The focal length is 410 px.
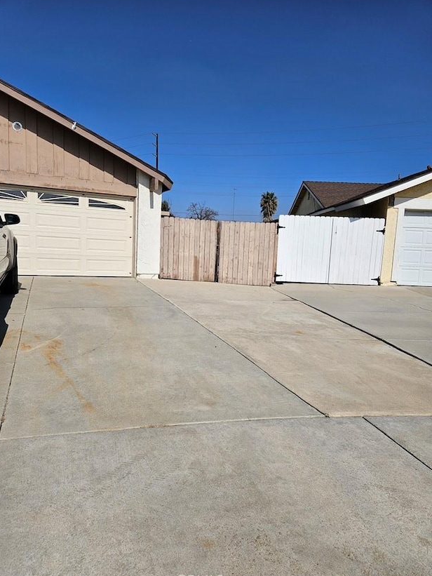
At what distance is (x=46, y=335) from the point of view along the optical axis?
535 centimetres

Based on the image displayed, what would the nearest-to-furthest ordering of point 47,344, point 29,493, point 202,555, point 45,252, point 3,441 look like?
point 202,555
point 29,493
point 3,441
point 47,344
point 45,252

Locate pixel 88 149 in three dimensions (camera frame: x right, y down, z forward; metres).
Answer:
(-3.40, -3.69, 10.93)

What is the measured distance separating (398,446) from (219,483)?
4.74ft

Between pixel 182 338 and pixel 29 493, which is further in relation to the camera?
pixel 182 338

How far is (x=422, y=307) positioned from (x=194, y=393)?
24.2 feet

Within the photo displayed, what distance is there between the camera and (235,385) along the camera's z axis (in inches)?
160

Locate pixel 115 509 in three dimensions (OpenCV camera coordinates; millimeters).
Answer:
(-539, 1188, 2196)

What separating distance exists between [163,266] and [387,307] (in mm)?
6068

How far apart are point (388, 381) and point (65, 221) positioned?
9.23 m

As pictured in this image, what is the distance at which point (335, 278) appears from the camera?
12.4 m

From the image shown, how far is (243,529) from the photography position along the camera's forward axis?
2.09 meters

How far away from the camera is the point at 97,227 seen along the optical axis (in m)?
11.3

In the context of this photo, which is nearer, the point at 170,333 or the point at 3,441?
the point at 3,441

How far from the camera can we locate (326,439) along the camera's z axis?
3077mm

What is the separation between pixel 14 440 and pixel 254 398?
1973mm

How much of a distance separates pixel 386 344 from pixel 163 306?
12.8 feet

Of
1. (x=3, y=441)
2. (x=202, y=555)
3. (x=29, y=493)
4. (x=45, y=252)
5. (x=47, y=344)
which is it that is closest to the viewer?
(x=202, y=555)

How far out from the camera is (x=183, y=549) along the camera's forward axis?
6.38 ft

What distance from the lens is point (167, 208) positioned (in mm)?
37628

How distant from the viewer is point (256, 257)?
39.2 ft

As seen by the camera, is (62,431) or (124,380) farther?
(124,380)

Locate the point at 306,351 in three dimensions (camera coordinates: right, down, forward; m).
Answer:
(1.21, 0.84, 5.44)
